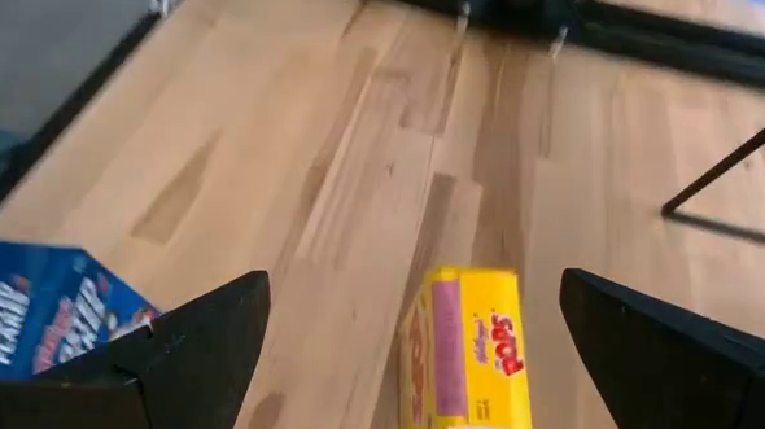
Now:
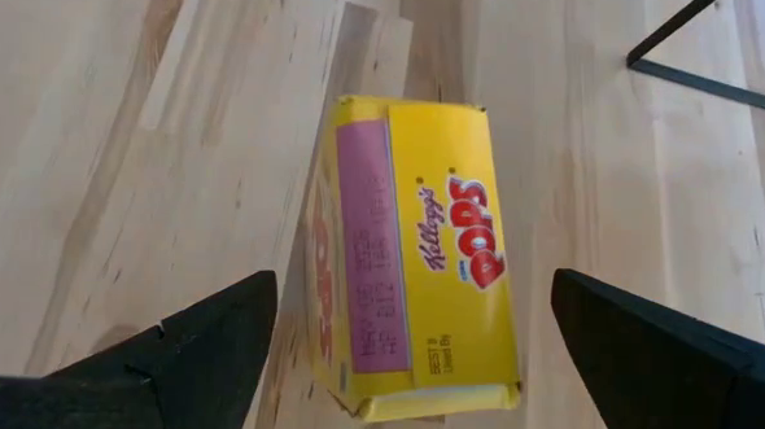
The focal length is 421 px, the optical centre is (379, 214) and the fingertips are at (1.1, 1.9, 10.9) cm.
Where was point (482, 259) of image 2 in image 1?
[509, 360]
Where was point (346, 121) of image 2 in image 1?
[438, 279]
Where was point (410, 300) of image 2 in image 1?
[468, 378]
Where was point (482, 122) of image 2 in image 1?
[514, 282]
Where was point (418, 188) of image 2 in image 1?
[474, 318]
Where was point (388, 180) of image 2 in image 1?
[458, 313]
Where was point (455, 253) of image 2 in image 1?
[493, 355]
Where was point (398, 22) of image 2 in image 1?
[471, 187]
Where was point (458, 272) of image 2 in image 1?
[494, 366]
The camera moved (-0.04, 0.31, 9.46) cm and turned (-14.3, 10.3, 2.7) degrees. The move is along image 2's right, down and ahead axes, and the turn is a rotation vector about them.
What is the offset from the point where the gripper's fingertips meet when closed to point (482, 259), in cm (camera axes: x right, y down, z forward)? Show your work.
In image 1: (509, 360)
Lens distortion: small
Corrected for the turn = (509, 360) rotated by (14.3, -10.3, -2.7) degrees = (429, 242)
Disparity in x = 429 − 482 = -53 px
Pixels from centre = 429 − 379 = 50 px
Depth = (focal length × move right − pixels from centre × move ahead) ÷ disparity = (421 × (-0.04) − 50 × 9.46) ÷ (-53) = (-16.84 − 473) ÷ (-53) = -489.84 ÷ (-53) = 9.2 cm
Right of the camera = (x − centre x) × depth ÷ focal length = (482 − 379) × 9.2 ÷ 421 = 2.3 cm
Down from the camera = (y − centre y) × depth ÷ focal length = (259 − 214) × 9.2 ÷ 421 = 1.0 cm
Offset = (right, down, depth) − fingertips = (2.3, 1.0, 9.2) − (1.1, 1.9, 10.9) = (1.2, -0.9, -1.7) cm
Between the fingers? maybe
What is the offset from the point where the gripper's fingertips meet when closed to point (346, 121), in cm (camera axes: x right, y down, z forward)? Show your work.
In image 1: (438, 279)
Lens distortion: small
Corrected for the turn = (438, 279) rotated by (14.3, -10.3, -2.7) degrees = (362, 172)
Disparity in y = 172 − 121 = 51 px
Pixels from centre = 172 − 214 = -42 px
Depth = (focal length × move down − pixels from centre × move ahead) ÷ disparity = (421 × 0.31 − (-42) × 9.46) ÷ 51 = (130.51 − (-397.32)) ÷ 51 = 527.83 ÷ 51 = 10.3 cm
Right of the camera = (x − centre x) × depth ÷ focal length = (346 − 379) × 10.3 ÷ 421 = -0.8 cm
Down from the camera = (y − centre y) × depth ÷ focal length = (121 − 214) × 10.3 ÷ 421 = -2.3 cm
Offset = (right, down, depth) − fingertips = (-0.8, -2.3, 10.3) − (1.1, 1.9, 10.9) = (-1.9, -4.2, -0.6) cm
Between the fingers? no
